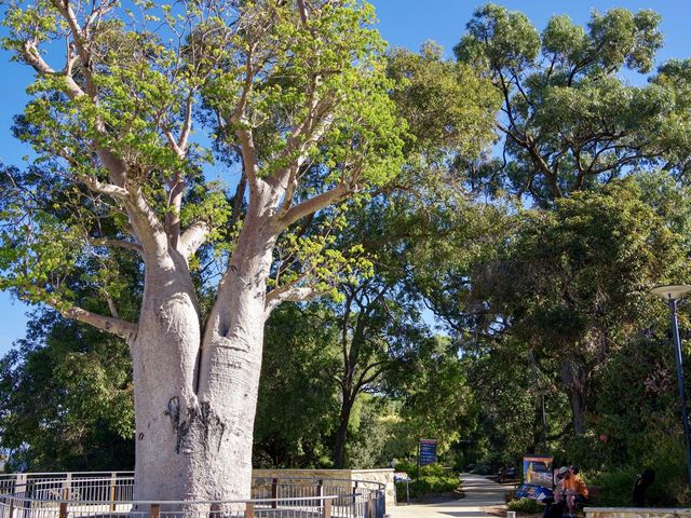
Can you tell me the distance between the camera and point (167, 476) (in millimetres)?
10016

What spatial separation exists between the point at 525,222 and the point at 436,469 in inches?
623

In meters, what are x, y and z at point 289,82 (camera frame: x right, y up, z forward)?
(-1.40, 4.44, 17.28)

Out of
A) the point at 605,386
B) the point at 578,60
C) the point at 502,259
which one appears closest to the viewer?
the point at 605,386

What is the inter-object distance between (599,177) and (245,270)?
66.9ft

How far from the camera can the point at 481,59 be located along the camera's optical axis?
27.7 meters

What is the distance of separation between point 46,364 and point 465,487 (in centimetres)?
2015

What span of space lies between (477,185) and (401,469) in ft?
47.5

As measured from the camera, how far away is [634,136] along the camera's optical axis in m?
25.2

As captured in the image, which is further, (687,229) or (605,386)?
(687,229)

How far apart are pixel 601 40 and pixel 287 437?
19.9 metres

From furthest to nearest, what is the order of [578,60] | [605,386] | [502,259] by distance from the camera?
[578,60] → [502,259] → [605,386]

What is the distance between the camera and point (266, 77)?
1369 centimetres

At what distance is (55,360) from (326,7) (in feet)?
46.7

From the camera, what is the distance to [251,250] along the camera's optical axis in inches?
464

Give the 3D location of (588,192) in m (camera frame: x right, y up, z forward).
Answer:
(7.46, 2.03, 21.03)

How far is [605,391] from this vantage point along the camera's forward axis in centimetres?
1673

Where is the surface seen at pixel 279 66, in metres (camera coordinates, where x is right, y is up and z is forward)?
(-1.27, 3.68, 13.11)

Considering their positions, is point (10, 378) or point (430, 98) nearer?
point (430, 98)

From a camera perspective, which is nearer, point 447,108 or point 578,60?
point 447,108

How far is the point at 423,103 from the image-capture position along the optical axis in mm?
19656

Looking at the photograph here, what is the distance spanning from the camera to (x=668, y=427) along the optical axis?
14.8 meters

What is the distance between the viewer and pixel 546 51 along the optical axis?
93.4ft
